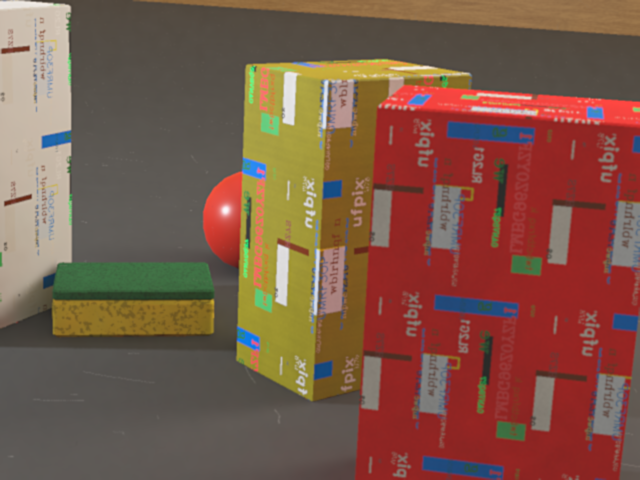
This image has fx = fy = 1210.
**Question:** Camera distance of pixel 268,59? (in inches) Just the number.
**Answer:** 80.6

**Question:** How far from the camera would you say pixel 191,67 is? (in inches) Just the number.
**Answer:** 74.2

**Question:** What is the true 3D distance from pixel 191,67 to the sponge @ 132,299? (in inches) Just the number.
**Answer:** 50.0

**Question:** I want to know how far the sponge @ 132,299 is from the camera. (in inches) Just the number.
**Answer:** 25.7

